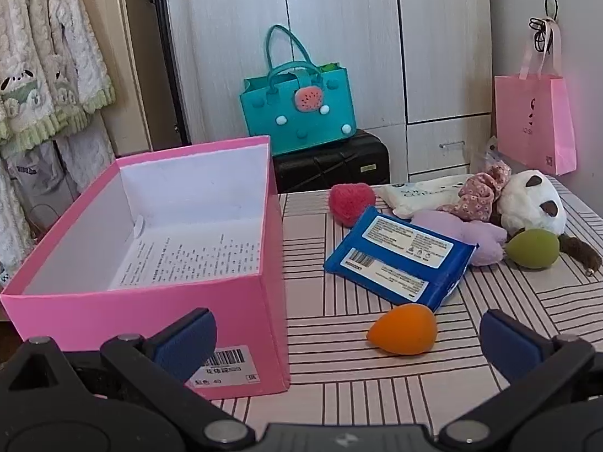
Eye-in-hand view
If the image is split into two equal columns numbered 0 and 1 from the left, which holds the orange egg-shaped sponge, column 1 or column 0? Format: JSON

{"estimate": "column 1"}

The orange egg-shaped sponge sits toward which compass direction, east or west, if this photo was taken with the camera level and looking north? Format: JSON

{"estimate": "east"}

